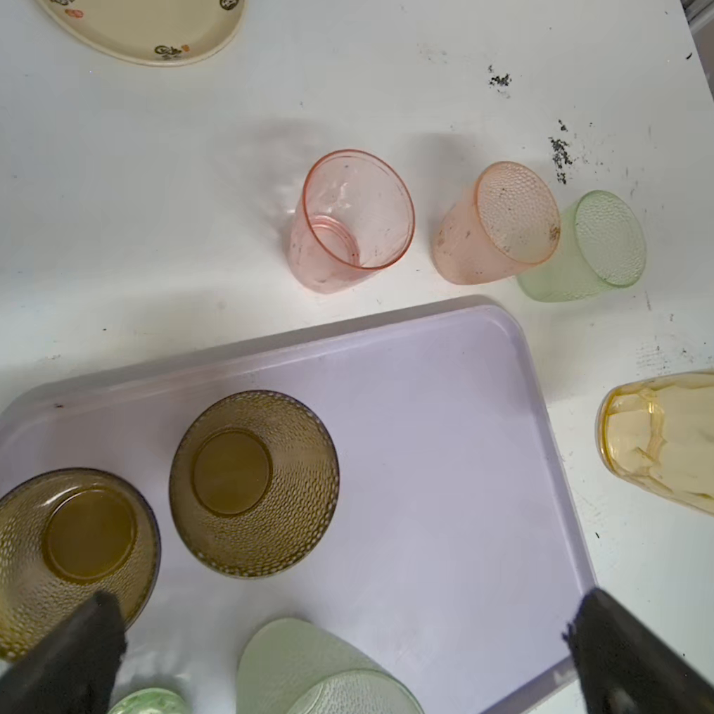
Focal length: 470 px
The tray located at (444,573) sits 34.1cm from the camera.
The tray lies to the gripper's right.
